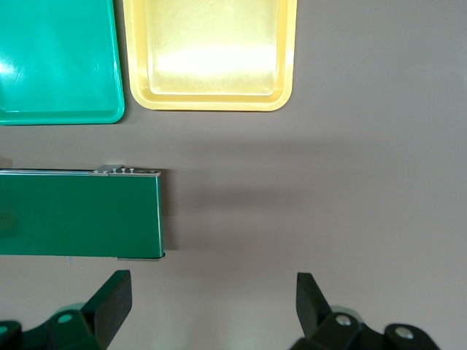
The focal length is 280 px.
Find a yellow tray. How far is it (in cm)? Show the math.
Location: (211, 52)
Opposite edges: (128, 55), (293, 55)
Size in pixels = 293 − 128 = 165 px
True size ≈ 26.5 cm
Distance = focal length × true size / size in pixels = 280 × 26.5 / 165 = 45.0 cm
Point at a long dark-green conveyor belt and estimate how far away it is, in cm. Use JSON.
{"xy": [73, 211], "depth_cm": 47.4}
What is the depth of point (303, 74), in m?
0.477
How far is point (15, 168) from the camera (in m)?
0.527
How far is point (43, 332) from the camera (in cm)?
10.0
